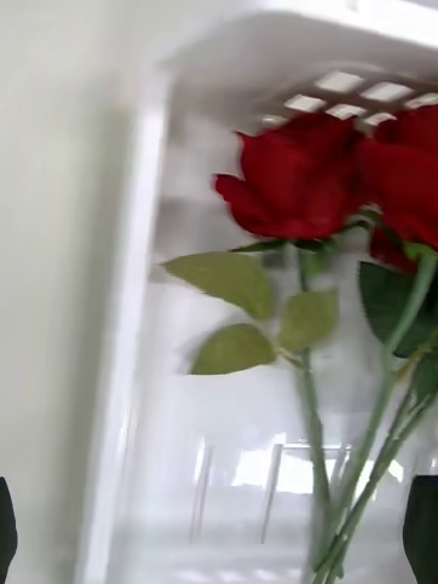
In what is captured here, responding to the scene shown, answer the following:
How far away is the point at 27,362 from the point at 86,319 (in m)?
0.04

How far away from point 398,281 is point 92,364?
186mm

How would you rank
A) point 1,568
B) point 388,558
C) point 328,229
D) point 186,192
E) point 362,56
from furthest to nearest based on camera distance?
1. point 388,558
2. point 186,192
3. point 328,229
4. point 362,56
5. point 1,568

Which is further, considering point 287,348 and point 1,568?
point 287,348

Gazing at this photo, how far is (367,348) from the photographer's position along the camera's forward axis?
32.3cm

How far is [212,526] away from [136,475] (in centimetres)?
6.6

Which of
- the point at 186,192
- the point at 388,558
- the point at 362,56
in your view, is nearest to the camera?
the point at 362,56

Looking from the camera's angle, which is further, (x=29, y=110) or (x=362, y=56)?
(x=29, y=110)

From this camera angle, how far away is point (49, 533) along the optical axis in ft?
1.02

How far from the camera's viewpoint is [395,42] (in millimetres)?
174

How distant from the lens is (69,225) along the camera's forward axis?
0.27 m

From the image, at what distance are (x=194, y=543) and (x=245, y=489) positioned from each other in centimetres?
4.9

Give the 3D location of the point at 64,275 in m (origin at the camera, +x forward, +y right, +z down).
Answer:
(0.277, -0.091, -0.010)

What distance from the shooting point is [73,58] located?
0.25 m

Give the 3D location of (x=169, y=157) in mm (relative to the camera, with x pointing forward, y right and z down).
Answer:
(270, -28, -78)

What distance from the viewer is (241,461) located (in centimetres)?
32.1

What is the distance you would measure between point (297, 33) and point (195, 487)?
10.65 inches

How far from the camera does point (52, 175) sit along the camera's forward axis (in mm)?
263

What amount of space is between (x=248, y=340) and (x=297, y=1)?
0.595 ft

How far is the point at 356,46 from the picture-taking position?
0.592 feet

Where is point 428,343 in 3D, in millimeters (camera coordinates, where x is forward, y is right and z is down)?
(294, 126, 31)

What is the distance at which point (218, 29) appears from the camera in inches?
7.27
